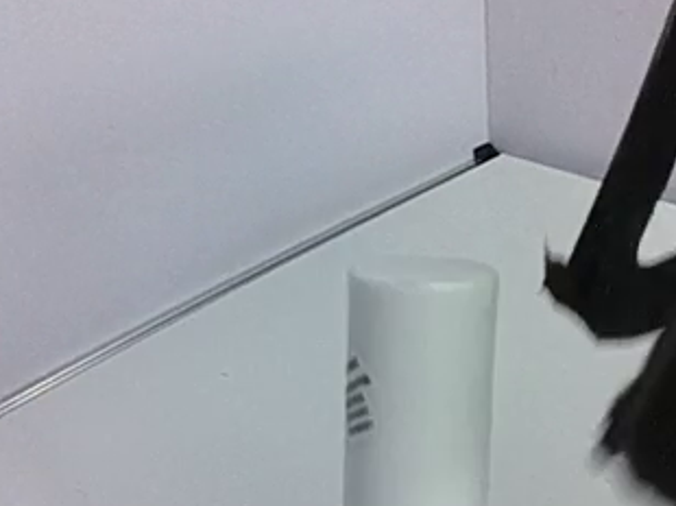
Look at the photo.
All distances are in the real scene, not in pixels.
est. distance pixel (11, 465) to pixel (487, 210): 51.6 centimeters
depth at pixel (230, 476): 46.7 centimeters
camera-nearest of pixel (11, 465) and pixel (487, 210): pixel (11, 465)
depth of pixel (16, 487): 47.8 centimeters
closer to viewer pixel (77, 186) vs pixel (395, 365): pixel (395, 365)
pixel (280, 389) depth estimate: 54.2 centimeters
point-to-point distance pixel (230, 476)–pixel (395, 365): 42.7 centimeters
